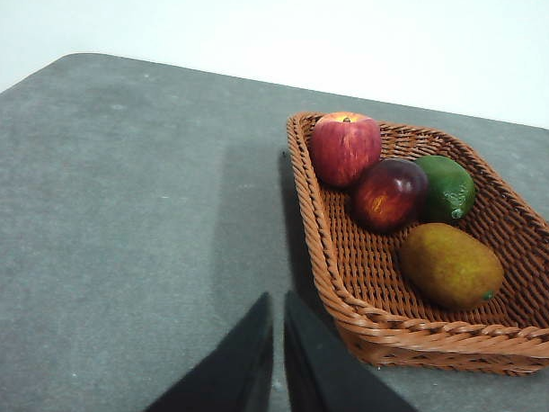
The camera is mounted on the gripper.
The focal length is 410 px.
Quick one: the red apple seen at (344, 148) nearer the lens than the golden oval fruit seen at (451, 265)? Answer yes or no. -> No
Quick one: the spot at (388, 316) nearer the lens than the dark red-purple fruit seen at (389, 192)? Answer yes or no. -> Yes
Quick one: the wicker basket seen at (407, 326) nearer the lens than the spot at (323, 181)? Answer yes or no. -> Yes
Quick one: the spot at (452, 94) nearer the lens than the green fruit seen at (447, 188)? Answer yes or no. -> No
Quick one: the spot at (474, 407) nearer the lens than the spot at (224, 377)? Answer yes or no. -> No
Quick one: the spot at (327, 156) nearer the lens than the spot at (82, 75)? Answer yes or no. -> Yes
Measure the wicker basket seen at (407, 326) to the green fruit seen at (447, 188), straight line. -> Approximately 0.189 metres
